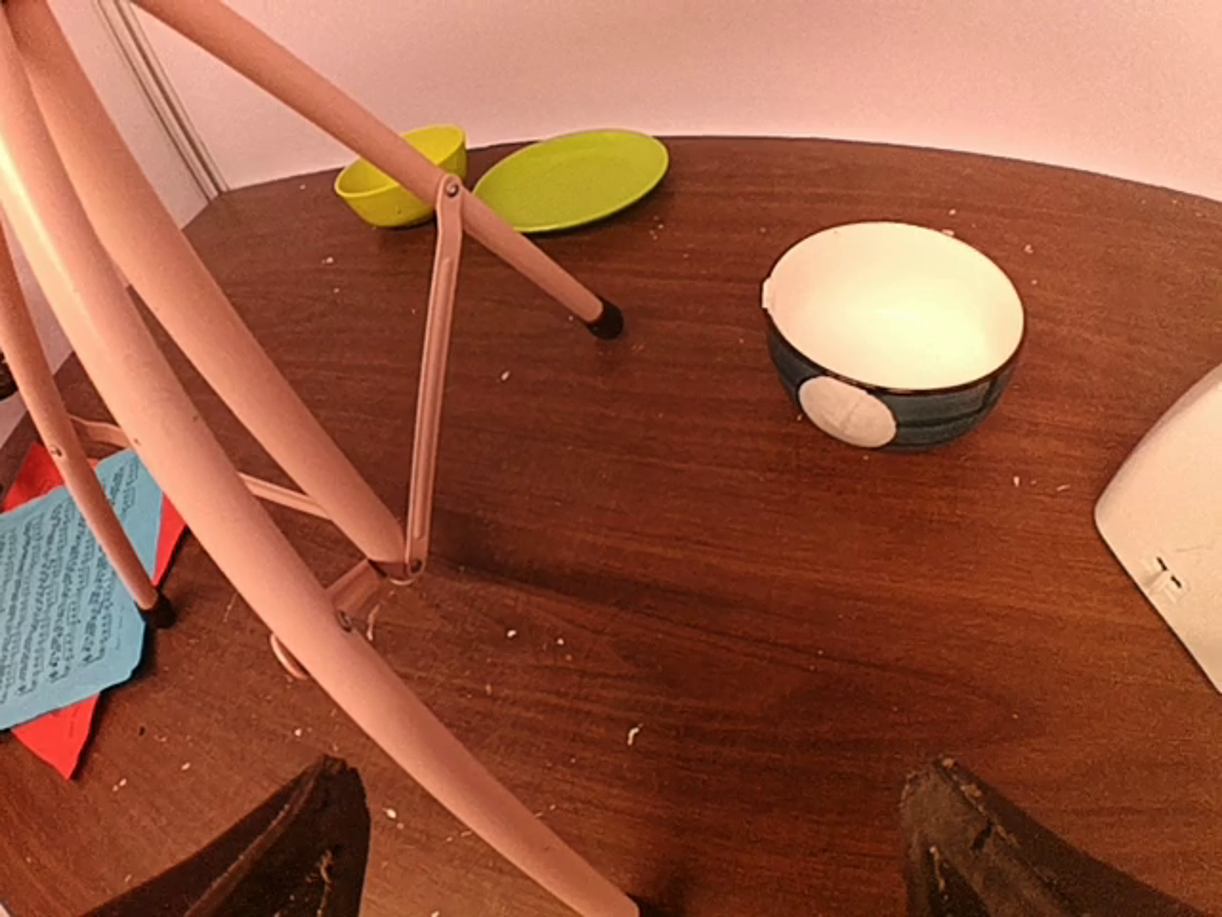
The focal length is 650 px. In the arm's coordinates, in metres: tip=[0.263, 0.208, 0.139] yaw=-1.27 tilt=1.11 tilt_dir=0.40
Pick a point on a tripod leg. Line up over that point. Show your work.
Tripod leg: at (214, 27)
Spot straight below the gripper: (707, 853)
Error right in the image ~ -0.087 m
Error up in the image ~ 0.147 m
Image right, in the arm's axes = (cos(yaw), sin(yaw)) = (cos(-1.27), sin(-1.27)) = (0.296, -0.955)
Image up, in the arm's axes = (-sin(yaw), cos(yaw)) = (0.955, 0.296)
Move = error right * image right + error up * image up = -0.087 * (0.296, -0.955) + 0.147 * (0.955, 0.296) = (0.115, 0.127) m
Goal = tip + move = (0.263, 0.208) + (0.115, 0.127) = (0.378, 0.335) m
Length of the move = sqrt(0.115**2 + 0.127**2) = 0.171 m
Lined up already (within 0.02 m)? 0.171 >= 0.02, so no
